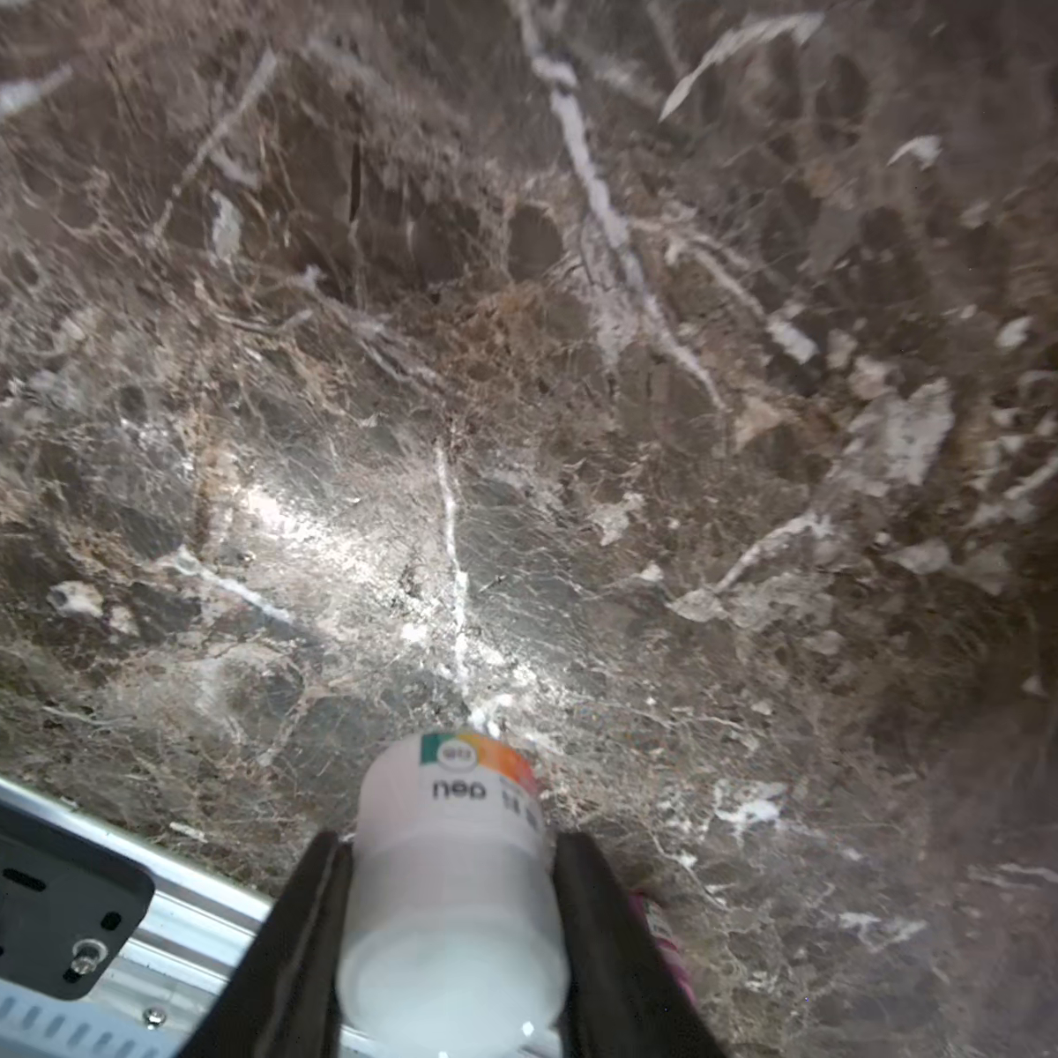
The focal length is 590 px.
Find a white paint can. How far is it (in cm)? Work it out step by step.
Location: (450, 880)
Endpoints: (348, 894), (555, 894)
Size in pixels = 555 - 348 = 207 px
Actual size ≈ 2.7 cm
Distance from the camera = focal length · actual size / size in pixels = 590 · 2.7 / 207 = 7.7 cm
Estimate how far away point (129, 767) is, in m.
0.21
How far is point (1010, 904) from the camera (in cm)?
26.9
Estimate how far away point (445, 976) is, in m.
0.07
